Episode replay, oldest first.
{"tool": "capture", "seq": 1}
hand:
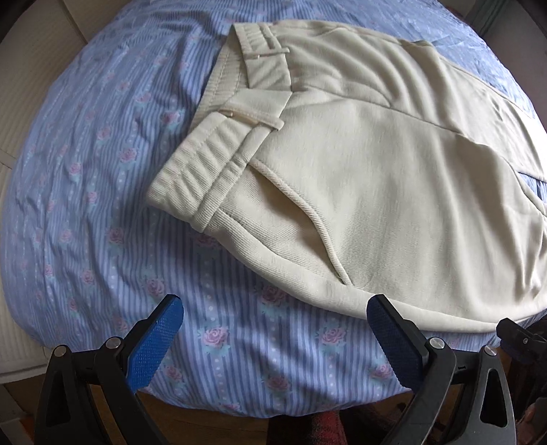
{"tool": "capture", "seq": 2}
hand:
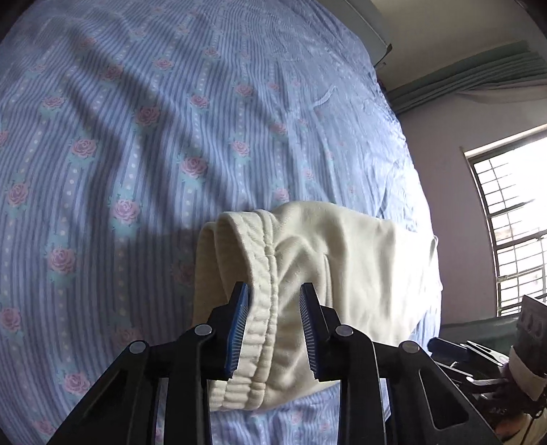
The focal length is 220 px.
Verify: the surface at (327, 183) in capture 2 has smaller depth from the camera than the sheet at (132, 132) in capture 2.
no
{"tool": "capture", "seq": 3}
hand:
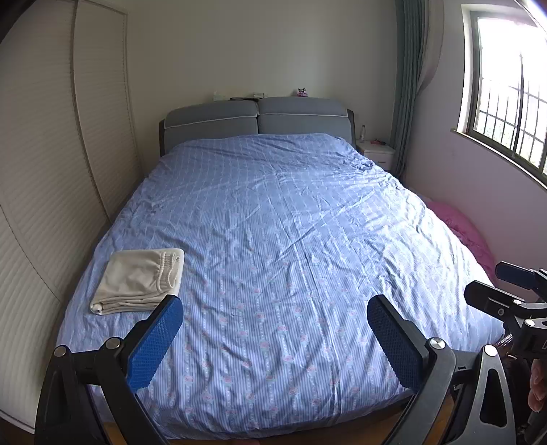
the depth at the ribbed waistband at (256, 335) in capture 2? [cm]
13.0
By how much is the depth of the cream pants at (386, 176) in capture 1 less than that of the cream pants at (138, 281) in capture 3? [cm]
40.2
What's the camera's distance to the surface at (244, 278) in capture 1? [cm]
17.6
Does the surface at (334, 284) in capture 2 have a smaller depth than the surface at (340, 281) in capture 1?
no
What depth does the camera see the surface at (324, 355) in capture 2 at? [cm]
6.9
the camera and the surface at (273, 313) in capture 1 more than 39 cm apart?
no
